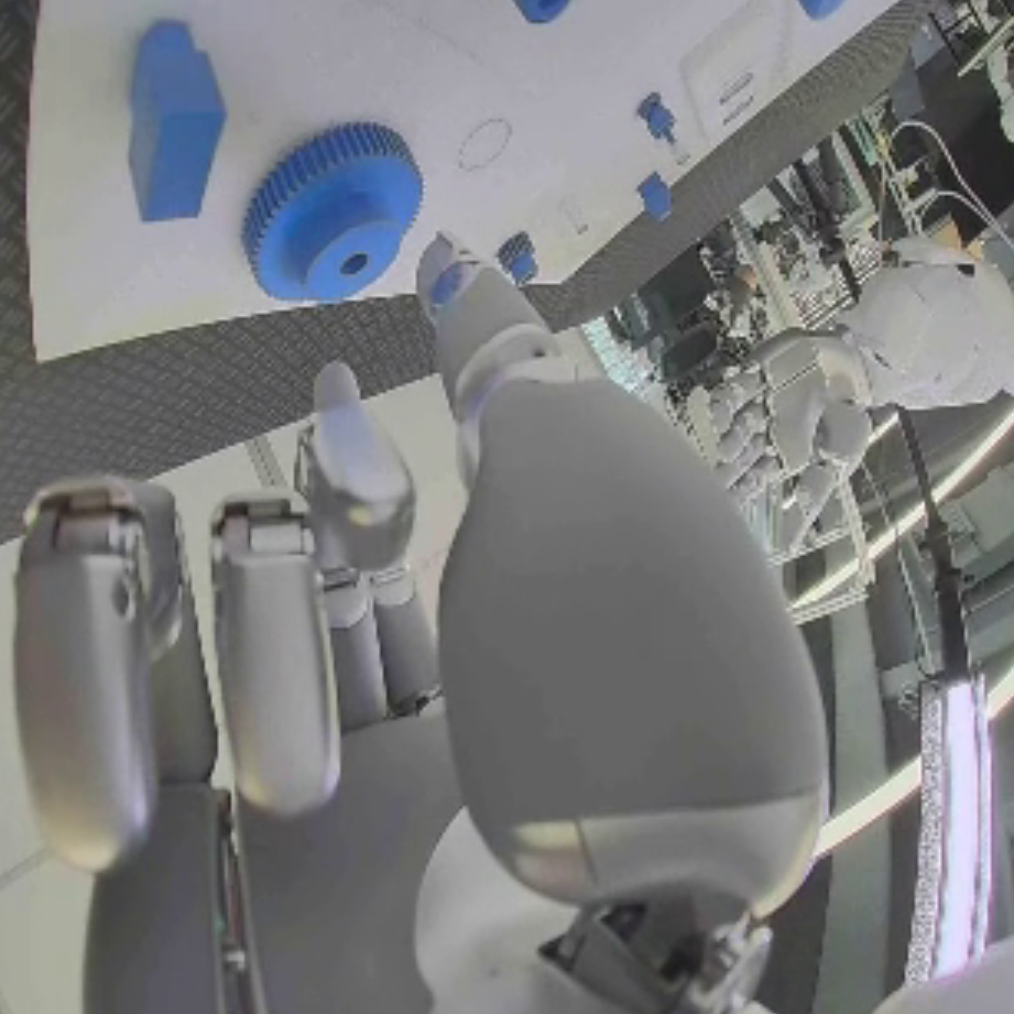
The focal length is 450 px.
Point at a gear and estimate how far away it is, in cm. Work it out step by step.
Pixel: (335, 213)
Opposite edges: (270, 297), (392, 133)
Span in the image = √((392 - 270)² + (297 - 133)²) = 204 px
Real span ≈ 5.6 cm
Depth = focal length × real span / span in the image = 450 × 5.6 / 204 = 12.4 cm
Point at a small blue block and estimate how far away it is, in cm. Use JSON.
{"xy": [176, 117], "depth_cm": 5.5}
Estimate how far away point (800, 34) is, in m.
0.174
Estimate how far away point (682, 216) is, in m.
0.444
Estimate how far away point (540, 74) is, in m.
0.134
